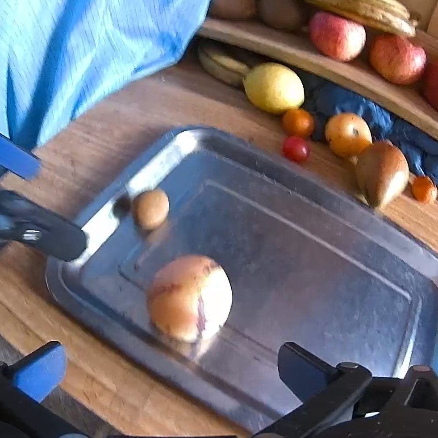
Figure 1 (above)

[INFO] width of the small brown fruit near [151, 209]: 29 millimetres
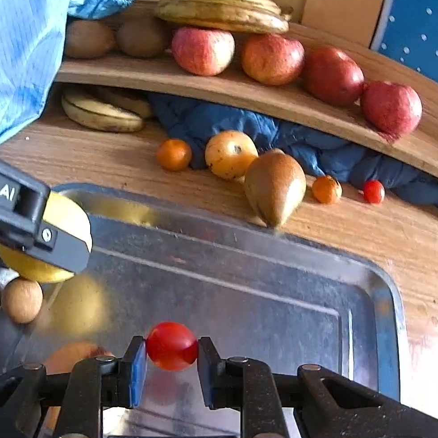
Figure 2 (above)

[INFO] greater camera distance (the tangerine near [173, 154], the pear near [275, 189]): the tangerine
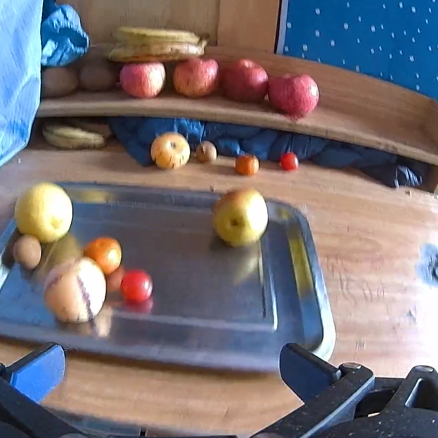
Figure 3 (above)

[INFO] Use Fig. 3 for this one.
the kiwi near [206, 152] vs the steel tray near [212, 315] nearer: the steel tray
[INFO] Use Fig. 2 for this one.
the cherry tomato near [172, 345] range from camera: 133 millimetres
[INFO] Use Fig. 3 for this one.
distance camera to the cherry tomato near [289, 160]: 418 millimetres
